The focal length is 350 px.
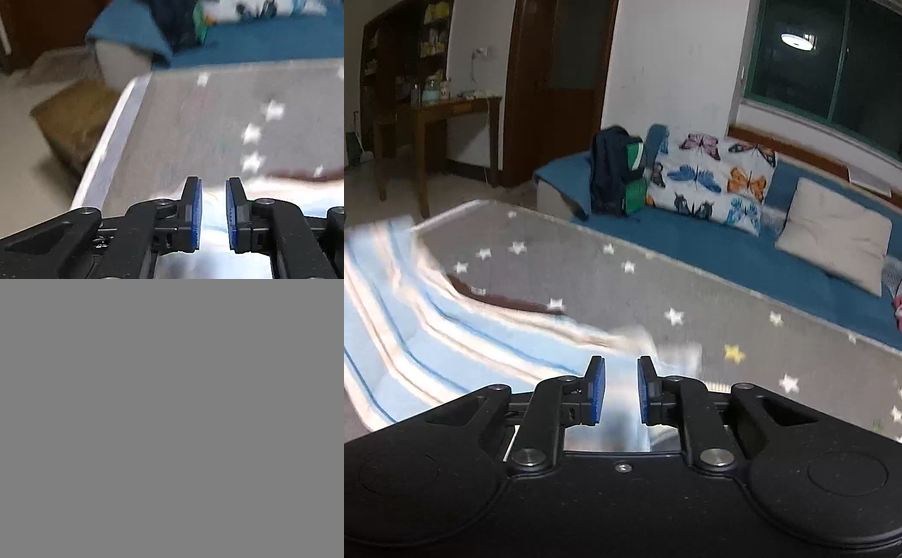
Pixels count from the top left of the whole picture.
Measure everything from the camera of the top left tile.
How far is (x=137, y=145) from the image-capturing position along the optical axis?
39.2cm

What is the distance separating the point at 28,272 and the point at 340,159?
1.049ft

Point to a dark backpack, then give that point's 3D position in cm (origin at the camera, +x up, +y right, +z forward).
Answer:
[167, 0], at (48.9, -2.3, 117.1)

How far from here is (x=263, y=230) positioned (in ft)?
0.325

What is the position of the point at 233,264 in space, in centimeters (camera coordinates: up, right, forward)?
(-9.3, 4.3, 24.4)

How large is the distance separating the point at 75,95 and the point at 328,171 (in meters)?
0.893

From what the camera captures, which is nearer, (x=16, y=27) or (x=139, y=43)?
(x=139, y=43)

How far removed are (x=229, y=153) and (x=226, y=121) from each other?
0.054 m

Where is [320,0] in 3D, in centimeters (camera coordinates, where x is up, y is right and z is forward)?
(65.7, 69.7, 146.2)

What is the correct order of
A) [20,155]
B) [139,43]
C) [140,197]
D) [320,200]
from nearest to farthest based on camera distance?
[320,200] < [140,197] < [139,43] < [20,155]

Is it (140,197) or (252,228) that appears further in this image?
(140,197)

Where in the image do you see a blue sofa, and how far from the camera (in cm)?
(308,38), 125.9 cm

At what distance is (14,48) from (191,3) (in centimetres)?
154.8

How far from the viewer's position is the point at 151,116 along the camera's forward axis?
0.432m

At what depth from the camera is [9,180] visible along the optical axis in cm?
144.3

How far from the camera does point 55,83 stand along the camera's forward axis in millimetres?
2074

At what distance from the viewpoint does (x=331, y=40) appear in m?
1.221

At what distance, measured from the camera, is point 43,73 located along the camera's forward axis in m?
2.229

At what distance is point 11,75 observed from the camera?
230.6 centimetres

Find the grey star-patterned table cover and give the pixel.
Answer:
(308, 93)
